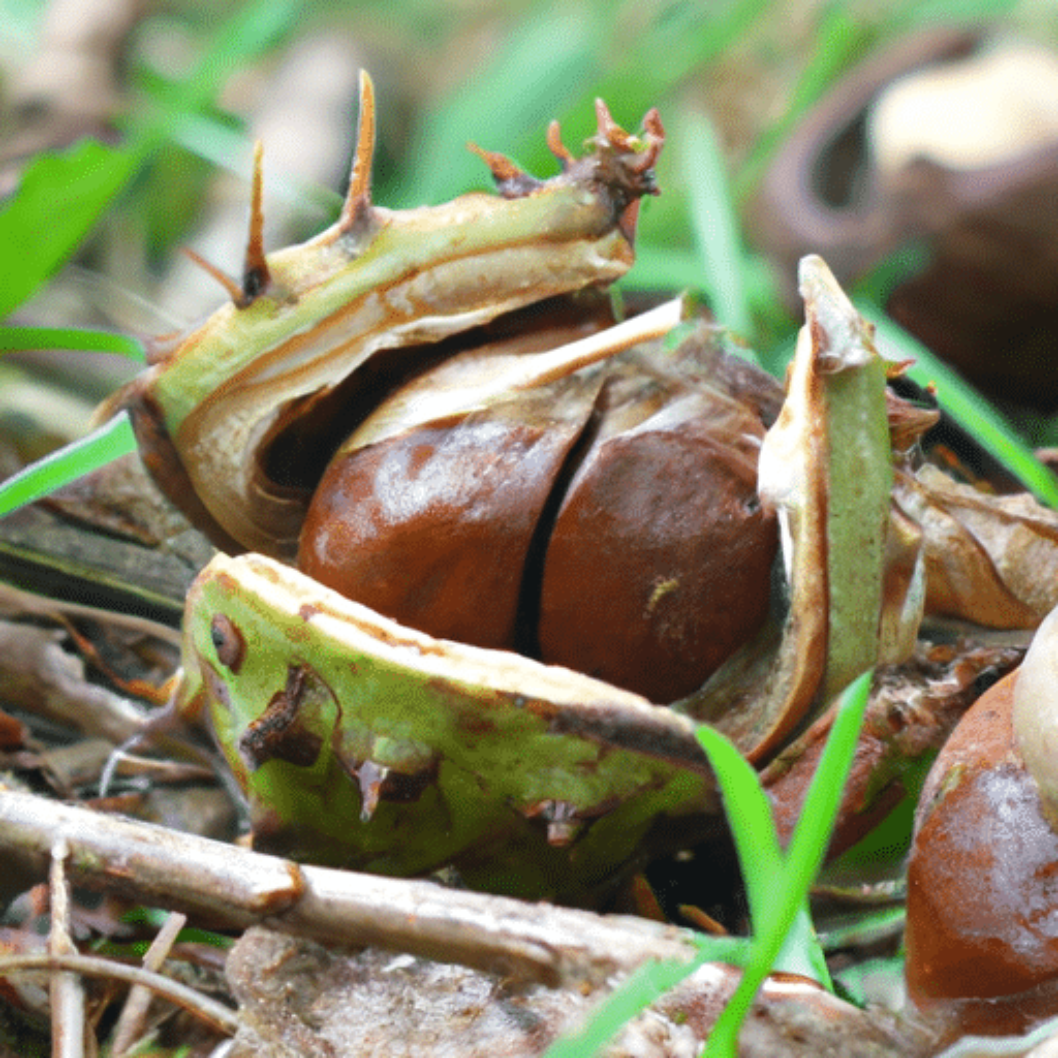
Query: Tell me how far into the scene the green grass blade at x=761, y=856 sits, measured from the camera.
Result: 15.2 cm.
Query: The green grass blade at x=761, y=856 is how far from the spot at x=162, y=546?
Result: 8.4 cm.
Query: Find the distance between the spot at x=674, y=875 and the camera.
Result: 18.9 cm.
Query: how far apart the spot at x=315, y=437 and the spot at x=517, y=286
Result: 2.5 cm.
